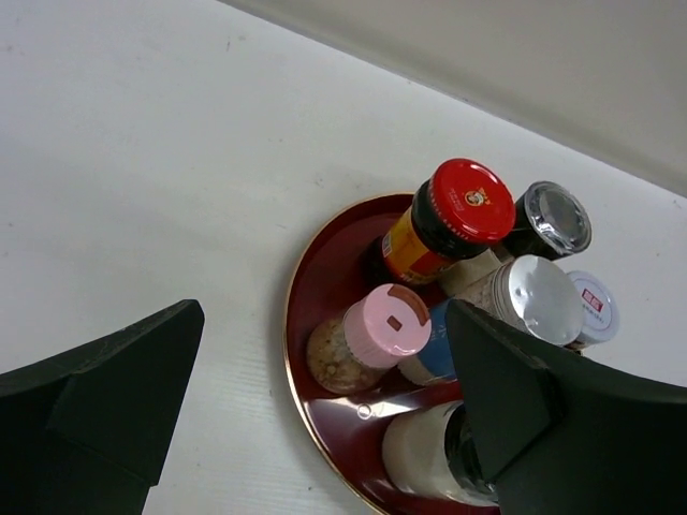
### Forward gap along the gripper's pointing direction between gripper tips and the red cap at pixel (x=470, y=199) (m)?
0.131m

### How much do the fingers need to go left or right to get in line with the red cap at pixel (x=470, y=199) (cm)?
Right by 9.6cm

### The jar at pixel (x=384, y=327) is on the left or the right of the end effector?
Right

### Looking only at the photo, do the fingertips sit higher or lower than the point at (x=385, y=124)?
Lower

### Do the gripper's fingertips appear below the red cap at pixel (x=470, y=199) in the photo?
Yes

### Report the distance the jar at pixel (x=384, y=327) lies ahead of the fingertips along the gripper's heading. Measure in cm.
4.8cm

